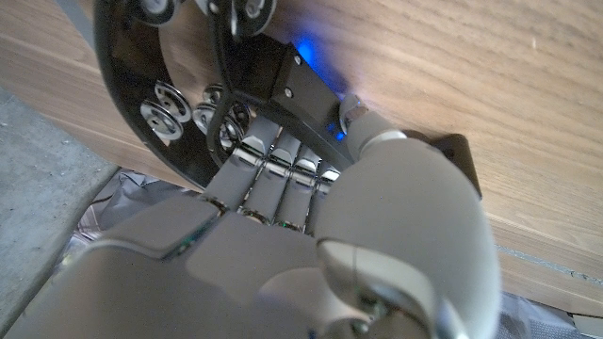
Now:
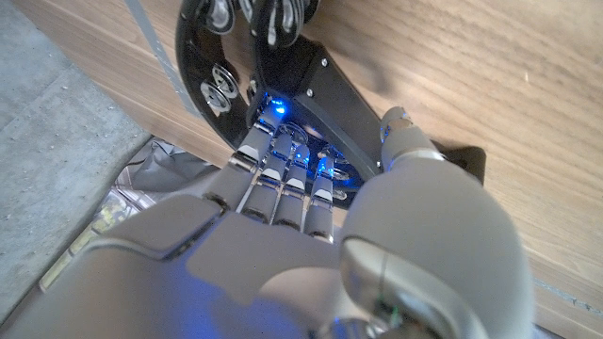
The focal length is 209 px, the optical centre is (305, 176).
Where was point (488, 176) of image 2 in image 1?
[488, 159]
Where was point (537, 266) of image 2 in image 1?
[537, 244]
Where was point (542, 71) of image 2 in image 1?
[551, 34]
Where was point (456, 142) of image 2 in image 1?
[455, 128]
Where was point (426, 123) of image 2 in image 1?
[424, 111]
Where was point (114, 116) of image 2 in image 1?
[71, 150]
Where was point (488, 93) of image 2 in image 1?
[491, 68]
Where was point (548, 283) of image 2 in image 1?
[547, 260]
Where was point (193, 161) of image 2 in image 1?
[169, 189]
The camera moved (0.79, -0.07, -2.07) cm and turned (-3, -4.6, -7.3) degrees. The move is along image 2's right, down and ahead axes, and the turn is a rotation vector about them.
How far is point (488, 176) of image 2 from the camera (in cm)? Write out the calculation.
Same point in image 1: (488, 159)
Lens distortion: small
Corrected for the turn = (488, 159) rotated by (3, 4.6, 7.3) degrees = (522, 173)
Disparity in x = 522 − 488 = 34 px
Pixels from centre = 522 − 305 = 217 px
Depth = (focal length × move right − pixels from centre × move ahead) / disparity = (209 × 0.79 − 217 × (-2.07)) / 34 = (165.11 − (-449.19)) / 34 = 614.3 / 34 = 18.1 cm
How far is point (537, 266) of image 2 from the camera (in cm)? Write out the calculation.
Same point in image 1: (537, 244)
Lens distortion: small, but non-square pixels can throw off triangulation
Depth by eye ≈ 27.4 cm
